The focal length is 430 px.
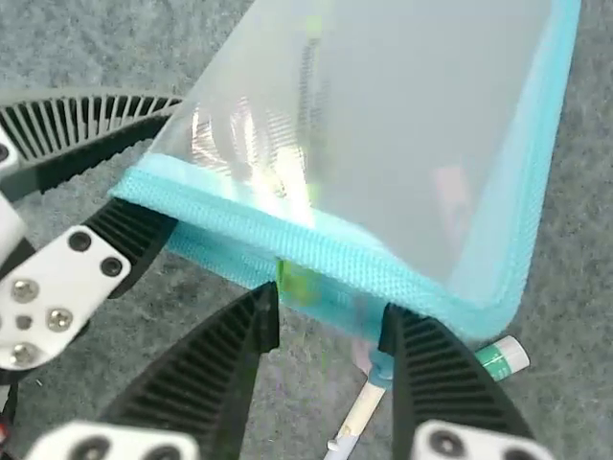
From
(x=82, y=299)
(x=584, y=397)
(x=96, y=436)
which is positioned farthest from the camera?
(x=584, y=397)

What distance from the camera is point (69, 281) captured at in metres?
0.132

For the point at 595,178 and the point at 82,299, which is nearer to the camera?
the point at 82,299

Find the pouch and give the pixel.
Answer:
(412, 144)

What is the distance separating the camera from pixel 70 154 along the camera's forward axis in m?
0.154

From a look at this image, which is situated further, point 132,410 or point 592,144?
point 592,144

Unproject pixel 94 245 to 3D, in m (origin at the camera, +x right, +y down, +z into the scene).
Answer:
(-0.073, 0.005, 0.142)

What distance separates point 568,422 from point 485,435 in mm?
254

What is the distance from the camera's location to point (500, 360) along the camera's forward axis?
0.250 meters

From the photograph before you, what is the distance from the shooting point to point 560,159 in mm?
252

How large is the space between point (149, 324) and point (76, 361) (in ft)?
0.156

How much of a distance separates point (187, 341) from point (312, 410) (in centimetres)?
18.3

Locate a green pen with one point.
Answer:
[295,280]

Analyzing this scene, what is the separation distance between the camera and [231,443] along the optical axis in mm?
89

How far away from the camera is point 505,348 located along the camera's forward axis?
0.252 meters

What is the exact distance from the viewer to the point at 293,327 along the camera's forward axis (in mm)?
253

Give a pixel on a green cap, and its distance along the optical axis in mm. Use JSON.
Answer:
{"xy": [498, 356], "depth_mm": 251}

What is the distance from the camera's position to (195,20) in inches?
8.93

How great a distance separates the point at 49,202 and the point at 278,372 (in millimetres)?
159

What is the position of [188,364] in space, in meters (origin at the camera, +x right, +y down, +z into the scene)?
(-0.028, 0.029, 0.095)
